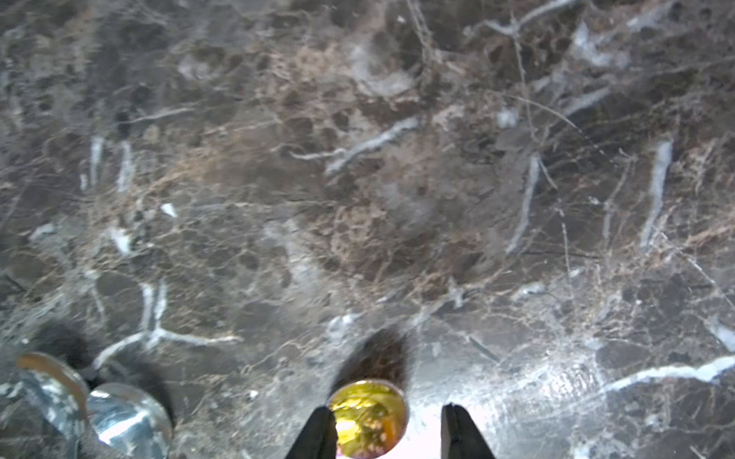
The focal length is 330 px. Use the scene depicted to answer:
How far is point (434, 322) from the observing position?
0.505 feet

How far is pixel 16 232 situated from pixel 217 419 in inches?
5.62

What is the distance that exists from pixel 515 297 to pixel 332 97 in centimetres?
12.0

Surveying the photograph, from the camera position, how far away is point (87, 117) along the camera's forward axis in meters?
0.178

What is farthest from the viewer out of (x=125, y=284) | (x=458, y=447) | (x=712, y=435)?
(x=125, y=284)

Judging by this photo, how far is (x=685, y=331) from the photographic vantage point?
0.446 ft

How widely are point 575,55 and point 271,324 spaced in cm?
17.9

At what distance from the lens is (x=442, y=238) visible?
15.1 cm

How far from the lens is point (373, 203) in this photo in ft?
0.512

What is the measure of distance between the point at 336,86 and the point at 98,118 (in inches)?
4.91

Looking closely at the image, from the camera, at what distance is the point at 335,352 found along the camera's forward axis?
163 millimetres

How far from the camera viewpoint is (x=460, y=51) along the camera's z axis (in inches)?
5.75

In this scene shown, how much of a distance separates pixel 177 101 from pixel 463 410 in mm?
177

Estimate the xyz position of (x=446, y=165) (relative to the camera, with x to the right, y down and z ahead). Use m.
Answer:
(0.036, -0.027, 0.149)

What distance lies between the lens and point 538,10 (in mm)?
140

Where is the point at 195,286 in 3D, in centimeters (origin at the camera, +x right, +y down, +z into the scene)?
(-8.5, 2.6, 17.3)

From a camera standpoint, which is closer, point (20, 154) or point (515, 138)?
point (515, 138)

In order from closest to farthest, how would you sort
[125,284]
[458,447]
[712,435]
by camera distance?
[458,447] → [712,435] → [125,284]

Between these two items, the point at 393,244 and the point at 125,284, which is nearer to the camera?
the point at 393,244

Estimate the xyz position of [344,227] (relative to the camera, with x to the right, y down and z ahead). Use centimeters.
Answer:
(-1.0, -0.1, 15.9)

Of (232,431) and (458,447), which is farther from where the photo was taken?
(232,431)

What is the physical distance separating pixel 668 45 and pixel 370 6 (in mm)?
128

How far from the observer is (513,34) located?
0.465ft
